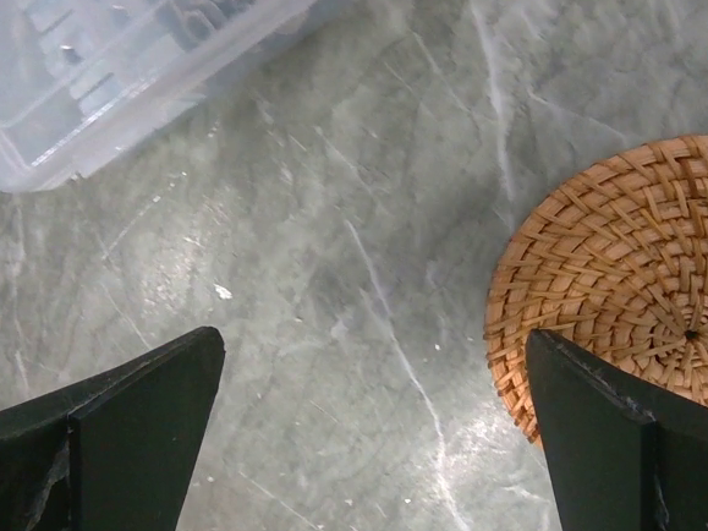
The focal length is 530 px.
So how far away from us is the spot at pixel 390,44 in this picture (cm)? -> approx. 14.3 cm
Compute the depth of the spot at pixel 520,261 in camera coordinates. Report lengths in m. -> approx. 0.146 m
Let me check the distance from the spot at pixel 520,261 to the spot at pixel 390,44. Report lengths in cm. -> approx. 6.9 cm
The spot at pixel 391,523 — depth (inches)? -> approx. 7.5 in
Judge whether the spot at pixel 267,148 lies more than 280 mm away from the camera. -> nope
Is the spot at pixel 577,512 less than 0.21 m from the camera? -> yep
